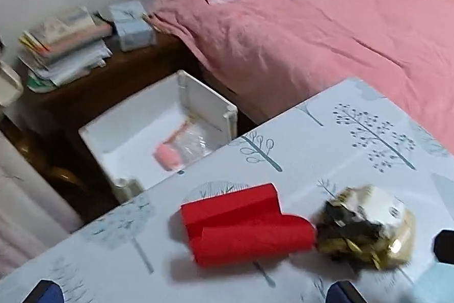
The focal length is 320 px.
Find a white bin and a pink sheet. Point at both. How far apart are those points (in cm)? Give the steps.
White bin: pixel (122, 139), depth ≈ 83.4 cm
Pink sheet: pixel (360, 35), depth ≈ 67.3 cm
Difference in the image plane ≈ 69.5 cm
Depth difference = 83.4 − 67.3 = 16.1 cm
Total distance = √(difference in the image plane² + depth difference²) = √(69.5² + 16.1²) = 71.3 cm
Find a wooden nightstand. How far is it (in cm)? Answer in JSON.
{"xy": [80, 102], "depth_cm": 82.7}
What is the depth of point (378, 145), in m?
0.326
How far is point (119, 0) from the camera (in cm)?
95.8
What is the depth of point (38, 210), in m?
0.717
